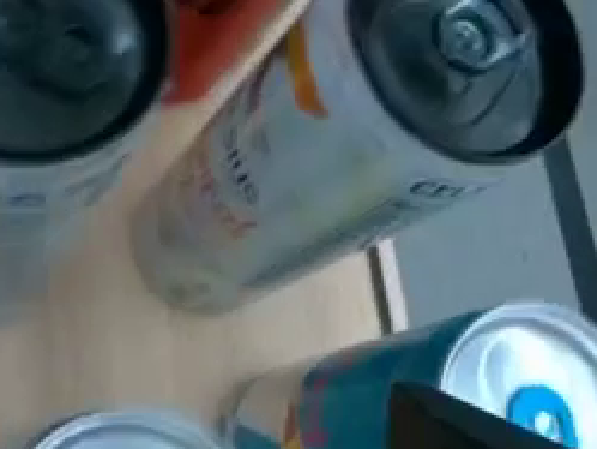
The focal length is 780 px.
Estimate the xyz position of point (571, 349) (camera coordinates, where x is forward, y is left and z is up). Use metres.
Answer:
(0.184, -0.057, -0.027)

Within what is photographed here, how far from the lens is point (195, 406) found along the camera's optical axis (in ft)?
0.913

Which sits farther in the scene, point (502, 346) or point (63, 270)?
point (63, 270)

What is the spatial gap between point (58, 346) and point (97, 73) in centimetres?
15.7

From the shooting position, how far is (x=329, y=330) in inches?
12.28

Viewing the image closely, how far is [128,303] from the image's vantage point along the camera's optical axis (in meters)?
0.279

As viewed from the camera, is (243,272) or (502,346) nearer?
(502,346)

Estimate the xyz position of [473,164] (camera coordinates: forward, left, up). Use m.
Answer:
(0.162, -0.032, 0.011)

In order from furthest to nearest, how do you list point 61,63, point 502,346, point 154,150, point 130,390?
point 154,150 > point 130,390 > point 502,346 > point 61,63

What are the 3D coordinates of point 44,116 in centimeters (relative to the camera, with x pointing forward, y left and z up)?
(12.3, 4.1, 1.8)

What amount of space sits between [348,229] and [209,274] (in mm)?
69

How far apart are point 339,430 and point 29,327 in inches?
4.73

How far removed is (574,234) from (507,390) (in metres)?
1.546

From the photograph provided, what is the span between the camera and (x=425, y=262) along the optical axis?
1477mm

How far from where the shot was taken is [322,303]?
31.3 cm

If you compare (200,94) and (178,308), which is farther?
(200,94)

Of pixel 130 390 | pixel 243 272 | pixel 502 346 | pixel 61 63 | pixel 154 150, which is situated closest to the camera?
pixel 61 63

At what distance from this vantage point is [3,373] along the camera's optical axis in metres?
0.251

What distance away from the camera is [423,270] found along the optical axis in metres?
1.469

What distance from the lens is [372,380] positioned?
0.192 meters

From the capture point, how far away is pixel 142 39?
0.136 meters

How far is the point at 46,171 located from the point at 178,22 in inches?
5.73
